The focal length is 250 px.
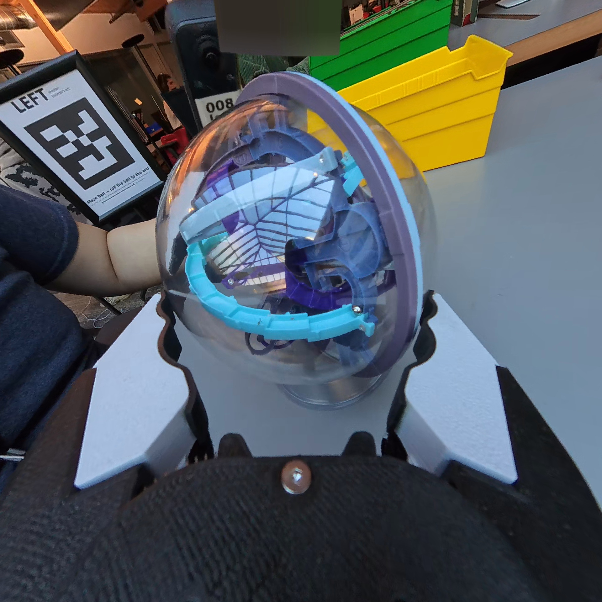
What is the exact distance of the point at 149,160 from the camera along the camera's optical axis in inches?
28.16

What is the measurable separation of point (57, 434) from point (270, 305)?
0.230 ft

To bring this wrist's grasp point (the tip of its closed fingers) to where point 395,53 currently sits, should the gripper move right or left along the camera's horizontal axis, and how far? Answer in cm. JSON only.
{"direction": "right", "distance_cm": 20.1}

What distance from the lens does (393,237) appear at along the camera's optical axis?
3.51 inches

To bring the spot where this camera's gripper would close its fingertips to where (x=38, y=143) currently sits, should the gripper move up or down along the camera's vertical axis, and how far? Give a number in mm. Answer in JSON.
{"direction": "up", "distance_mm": 358}

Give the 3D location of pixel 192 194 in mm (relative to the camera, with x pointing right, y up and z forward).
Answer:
(-46, 46, 108)

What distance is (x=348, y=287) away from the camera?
0.329 ft

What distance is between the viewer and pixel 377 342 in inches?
4.21

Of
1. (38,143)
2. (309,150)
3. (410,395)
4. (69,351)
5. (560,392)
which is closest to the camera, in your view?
(410,395)

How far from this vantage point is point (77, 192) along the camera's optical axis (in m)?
0.67

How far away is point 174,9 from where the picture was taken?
0.530 ft

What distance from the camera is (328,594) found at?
37mm

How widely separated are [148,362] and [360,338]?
0.258ft

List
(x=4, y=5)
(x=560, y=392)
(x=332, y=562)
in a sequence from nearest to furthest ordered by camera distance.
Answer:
(x=332, y=562) → (x=560, y=392) → (x=4, y=5)

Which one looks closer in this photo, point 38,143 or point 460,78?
point 460,78

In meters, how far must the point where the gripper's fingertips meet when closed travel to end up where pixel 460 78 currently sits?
0.32

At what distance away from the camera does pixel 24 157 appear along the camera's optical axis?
0.59 metres

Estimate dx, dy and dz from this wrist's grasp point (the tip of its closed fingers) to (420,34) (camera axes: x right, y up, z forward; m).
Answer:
(0.241, 0.518, 0.351)

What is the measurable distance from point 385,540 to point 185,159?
143mm

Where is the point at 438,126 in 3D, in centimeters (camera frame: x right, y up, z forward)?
(17.4, 22.1, 32.0)

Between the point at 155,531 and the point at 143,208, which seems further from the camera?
the point at 143,208

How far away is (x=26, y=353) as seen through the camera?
9.06 inches

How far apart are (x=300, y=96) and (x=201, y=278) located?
0.08 meters

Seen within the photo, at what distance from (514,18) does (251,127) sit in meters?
0.88

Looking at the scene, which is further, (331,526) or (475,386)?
(475,386)

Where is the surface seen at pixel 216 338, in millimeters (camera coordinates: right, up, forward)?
(-40, -18, 118)
